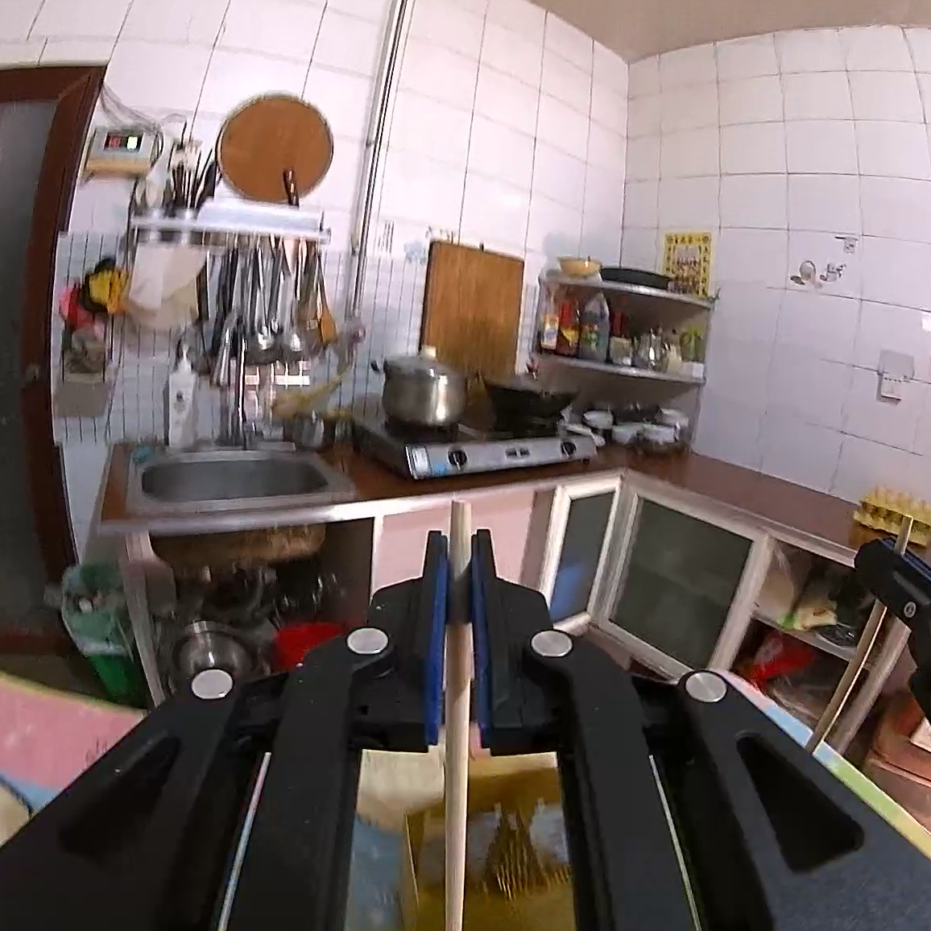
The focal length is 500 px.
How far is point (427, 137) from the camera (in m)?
1.559
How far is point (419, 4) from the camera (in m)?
1.380
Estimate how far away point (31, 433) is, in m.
1.049
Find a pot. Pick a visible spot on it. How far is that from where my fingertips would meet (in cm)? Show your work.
Where the fingertips would meet: pixel (456, 554), depth: about 13.1 cm
Pot: pixel (424, 393), depth: about 133.3 cm
Ahead = object depth - fingertip depth = 133.3 - 13.1 = 120.2 cm
Right of the fingertips: about -8.9 cm
Down from the fingertips: about -11.8 cm
Distance = sqrt(ahead^2 + right^2 + down^2) = sqrt(120.2^2 + (-8.9)^2 + (-11.8)^2) = 121.1 cm
